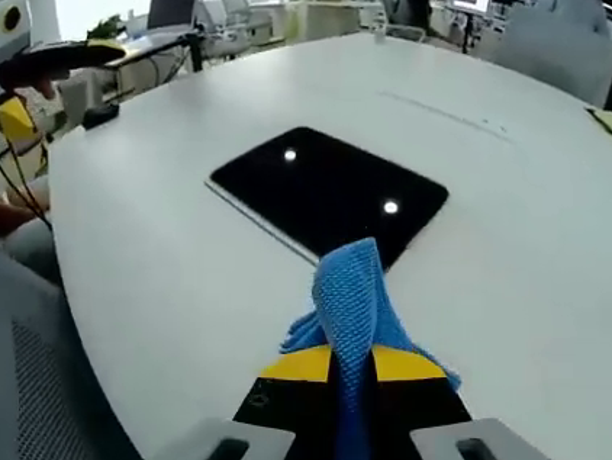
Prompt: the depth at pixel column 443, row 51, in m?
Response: Depth: 0.842 m.

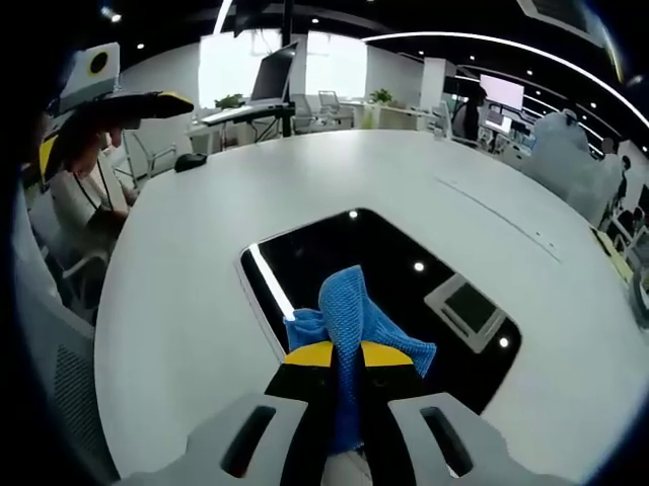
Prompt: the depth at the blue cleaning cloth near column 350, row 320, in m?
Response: Depth: 0.113 m.

